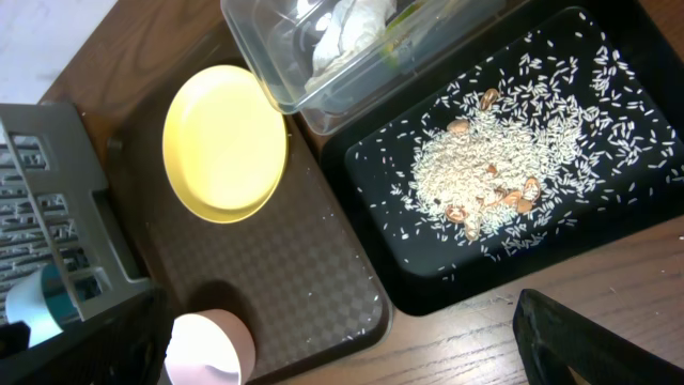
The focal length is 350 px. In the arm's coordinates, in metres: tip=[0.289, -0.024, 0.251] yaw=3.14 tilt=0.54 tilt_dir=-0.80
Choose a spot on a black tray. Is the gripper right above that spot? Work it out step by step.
Black tray: pixel (419, 289)
Spot straight below the gripper: (445, 215)
Gap right in the image ≈ -0.024 m
Gap up in the image ≈ -0.076 m
Image right, in the arm's axes = (cos(yaw), sin(yaw)) = (cos(3.14), sin(3.14)) = (-1.000, 0.002)
Image up, in the arm's axes = (-sin(yaw), cos(yaw)) = (-0.002, -1.000)
Move = gap right * image right + gap up * image up = -0.024 * (-1.000, 0.002) + (-0.076) * (-0.002, -1.000) = (0.024, 0.076) m
New position = tip + move = (0.289, -0.024) + (0.024, 0.076) = (0.313, 0.052) m
Distance to move = sqrt(0.024^2 + 0.076^2) = 0.080 m
Lined up (within 0.02 m)? 0.080 >= 0.02, so no
